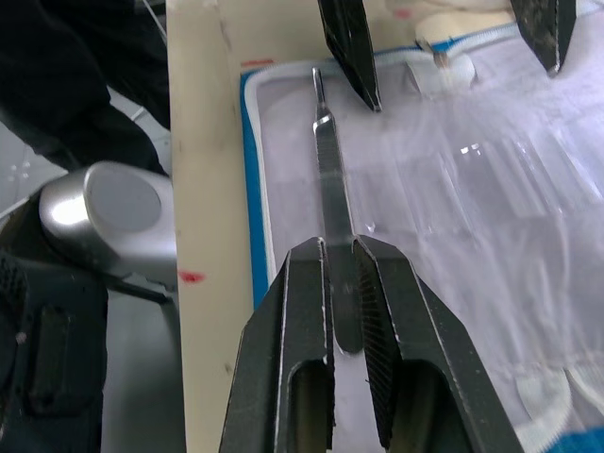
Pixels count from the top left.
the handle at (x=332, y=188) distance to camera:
12.9 centimeters
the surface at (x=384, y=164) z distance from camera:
13.2 centimeters
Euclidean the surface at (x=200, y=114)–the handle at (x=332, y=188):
7.1 centimeters
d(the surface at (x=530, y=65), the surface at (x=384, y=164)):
7.7 centimeters
